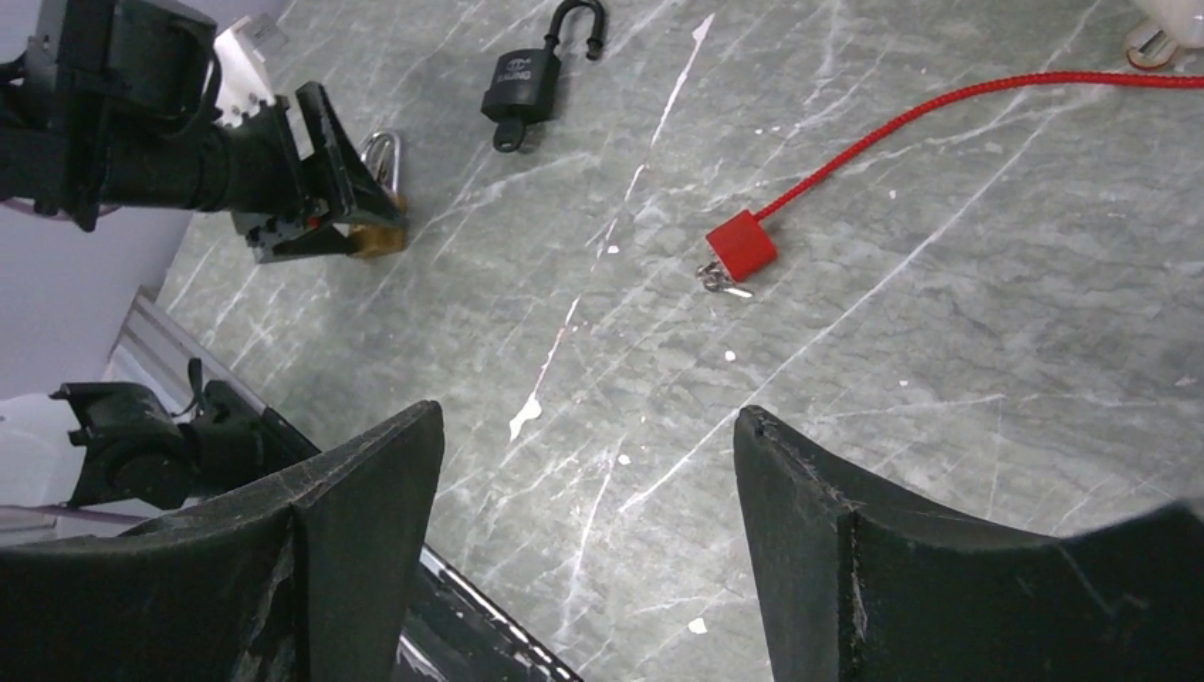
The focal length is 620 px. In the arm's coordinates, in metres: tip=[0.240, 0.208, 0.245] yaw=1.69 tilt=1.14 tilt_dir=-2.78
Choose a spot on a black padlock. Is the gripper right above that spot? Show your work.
Black padlock: pixel (520, 95)
Going straight down, the gripper lands at: (795, 448)
Error right in the picture ≈ -0.175 m
Error up in the picture ≈ 0.258 m
Picture right, in the arm's axes = (cos(yaw), sin(yaw)) = (cos(1.69), sin(1.69)) = (-0.119, 0.993)
Picture up, in the arm's axes = (-sin(yaw), cos(yaw)) = (-0.993, -0.119)
Move = error right × picture right + error up × picture up = -0.175 × (-0.119, 0.993) + 0.258 × (-0.993, -0.119) = (-0.235, -0.204) m
Target = tip + move = (0.240, 0.208) + (-0.235, -0.204) = (0.005, 0.004) m
Distance to move = √((-0.235)² + (-0.204)²) = 0.311 m
Lined up (within 0.02 m)? 0.311 ≥ 0.02, so no
